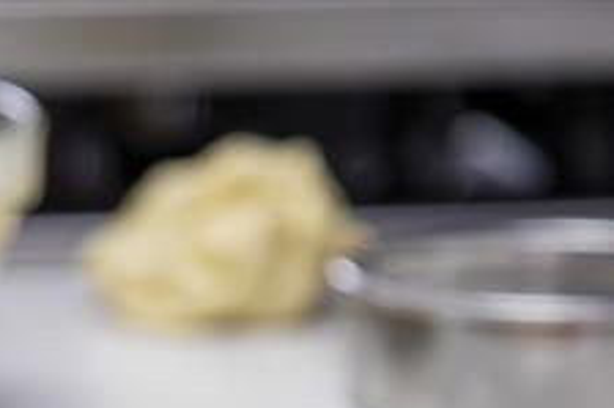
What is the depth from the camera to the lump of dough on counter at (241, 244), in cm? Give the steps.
Edge pixels: (86, 242), (363, 242)
Actual size parallel to the image plane ~ 8.8 cm
Size in the image = 363 - 86 = 277 px
Focal length ~ 3380 px
Depth = focal length * actual size / size in the image = 3380 * 8.8 / 277 = 107.4 cm
